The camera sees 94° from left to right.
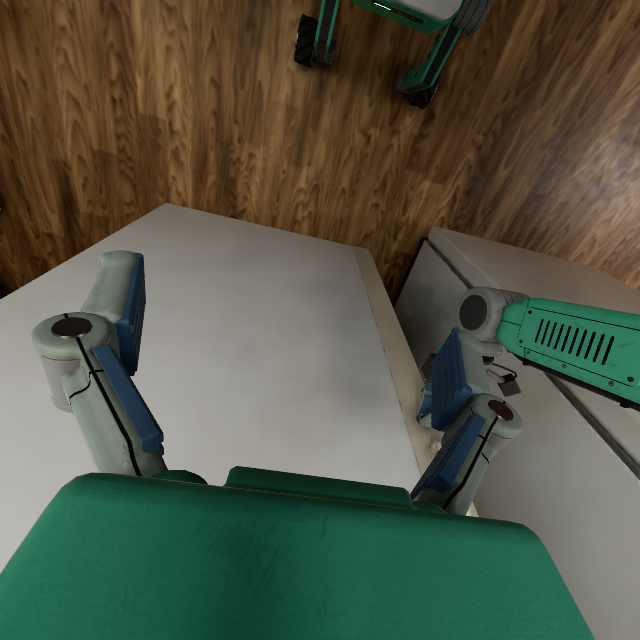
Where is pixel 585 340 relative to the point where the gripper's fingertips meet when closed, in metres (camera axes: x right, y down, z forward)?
(0.247, 0.020, 0.143)

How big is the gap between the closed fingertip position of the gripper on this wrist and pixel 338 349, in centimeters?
52.1

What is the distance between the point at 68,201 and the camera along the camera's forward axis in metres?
1.187

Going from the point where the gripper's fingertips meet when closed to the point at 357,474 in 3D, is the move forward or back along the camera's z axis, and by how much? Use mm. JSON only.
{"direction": "forward", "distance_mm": 293}

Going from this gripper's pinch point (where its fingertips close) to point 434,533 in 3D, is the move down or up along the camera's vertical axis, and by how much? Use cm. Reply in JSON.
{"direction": "down", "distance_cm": 3.3}

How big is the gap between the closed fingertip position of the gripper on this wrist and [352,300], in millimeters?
721

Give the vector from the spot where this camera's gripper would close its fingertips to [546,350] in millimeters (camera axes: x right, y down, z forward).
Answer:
(236, 33, 176)

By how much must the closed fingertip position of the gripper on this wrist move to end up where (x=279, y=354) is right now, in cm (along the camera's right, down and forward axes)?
(-7.3, 7.0, 45.7)

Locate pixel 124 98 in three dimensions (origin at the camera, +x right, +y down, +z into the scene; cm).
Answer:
(-66.0, -74.8, 100.5)

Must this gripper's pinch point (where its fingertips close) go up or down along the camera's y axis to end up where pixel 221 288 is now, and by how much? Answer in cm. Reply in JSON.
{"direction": "up", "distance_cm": 7.5}

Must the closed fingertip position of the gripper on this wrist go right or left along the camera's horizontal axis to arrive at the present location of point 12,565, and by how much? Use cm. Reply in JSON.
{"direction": "left", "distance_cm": 2.5}

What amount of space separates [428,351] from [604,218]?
39.99 inches

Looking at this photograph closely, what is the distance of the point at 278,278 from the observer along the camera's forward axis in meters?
0.840

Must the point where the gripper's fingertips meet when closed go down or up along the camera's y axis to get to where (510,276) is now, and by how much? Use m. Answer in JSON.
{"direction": "up", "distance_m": 0.122}

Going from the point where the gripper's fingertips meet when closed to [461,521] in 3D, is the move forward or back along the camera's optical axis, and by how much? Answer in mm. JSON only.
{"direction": "back", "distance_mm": 81}

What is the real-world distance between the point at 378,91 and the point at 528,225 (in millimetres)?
828

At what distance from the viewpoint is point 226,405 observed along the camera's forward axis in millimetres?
461

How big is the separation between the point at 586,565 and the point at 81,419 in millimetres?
700

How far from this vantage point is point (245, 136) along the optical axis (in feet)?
3.517

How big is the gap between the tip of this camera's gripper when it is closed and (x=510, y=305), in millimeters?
322
